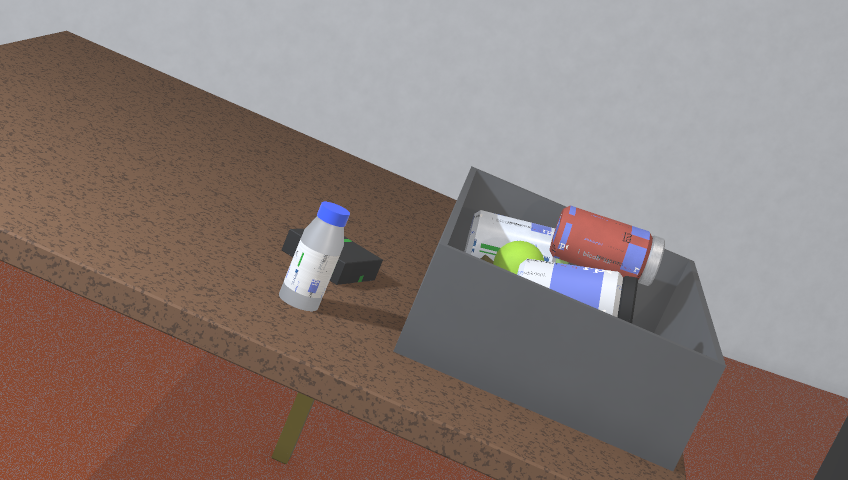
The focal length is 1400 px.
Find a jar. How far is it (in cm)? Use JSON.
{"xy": [606, 245], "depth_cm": 158.9}
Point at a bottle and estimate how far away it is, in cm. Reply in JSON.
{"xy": [315, 258], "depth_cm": 137.0}
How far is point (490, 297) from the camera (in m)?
1.354
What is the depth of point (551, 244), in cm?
162.5
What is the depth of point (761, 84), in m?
5.163
